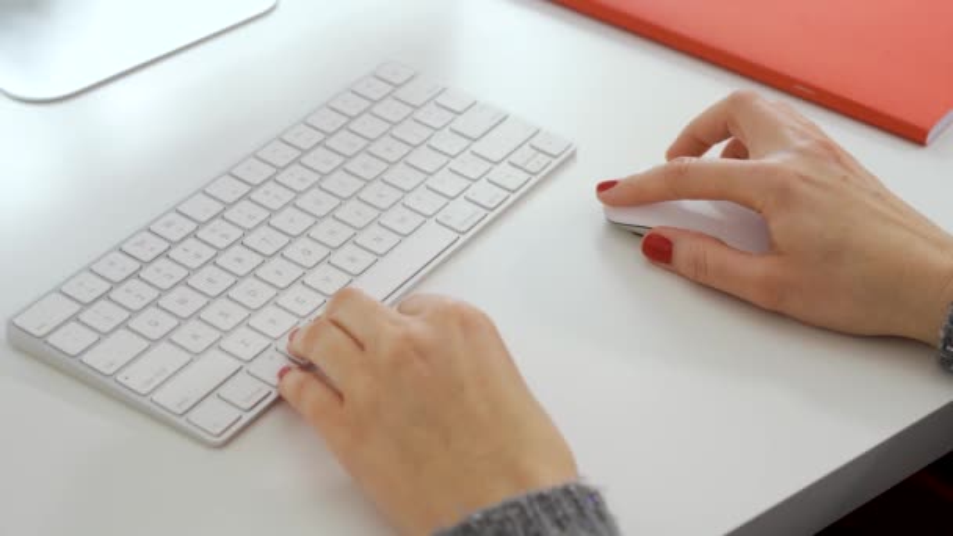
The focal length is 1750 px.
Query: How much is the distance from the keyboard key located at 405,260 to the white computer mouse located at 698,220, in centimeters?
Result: 14.9 centimeters or so.
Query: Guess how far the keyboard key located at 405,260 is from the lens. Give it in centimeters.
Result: It's roughly 85.3 centimeters from the lens.
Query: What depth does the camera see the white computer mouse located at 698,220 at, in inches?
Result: 34.5 inches.
